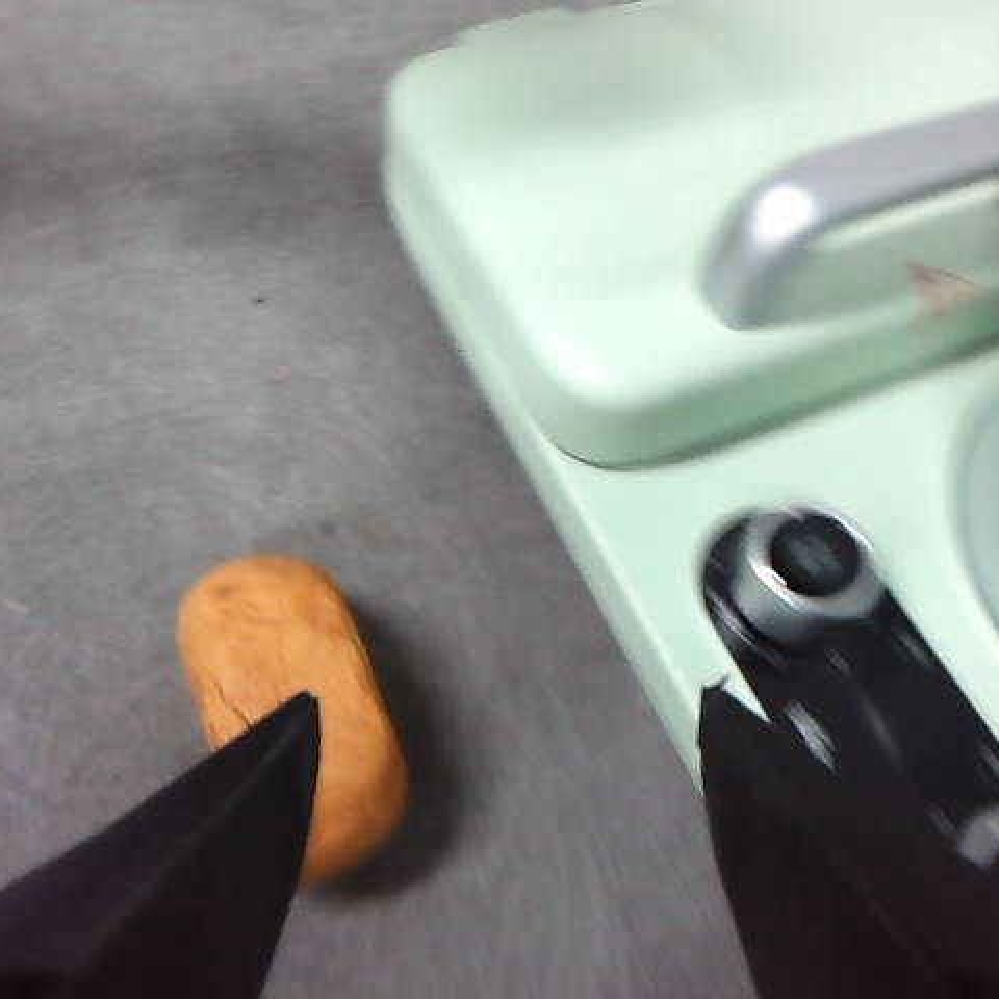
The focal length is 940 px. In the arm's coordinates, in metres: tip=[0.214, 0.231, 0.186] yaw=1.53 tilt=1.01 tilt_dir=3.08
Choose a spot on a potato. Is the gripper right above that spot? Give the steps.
Potato: pixel (279, 629)
Spot straight below the gripper: (483, 964)
Error right in the image: about -0.059 m
Error up in the image: about 0.073 m
Image right, in the arm's axes = (cos(yaw), sin(yaw)) = (cos(1.53), sin(1.53)) = (0.041, 0.999)
Image up, in the arm's axes = (-sin(yaw), cos(yaw)) = (-0.999, 0.041)
Move = error right * image right + error up * image up = -0.059 * (0.041, 0.999) + 0.073 * (-0.999, 0.041) = (-0.075, -0.056) m
Target = tip + move = (0.214, 0.231) + (-0.075, -0.056) = (0.139, 0.175) m
Distance to move = sqrt((-0.075)^2 + (-0.056)^2) = 0.094 m
Lined up (within 0.02 m)? 0.094 >= 0.02, so no
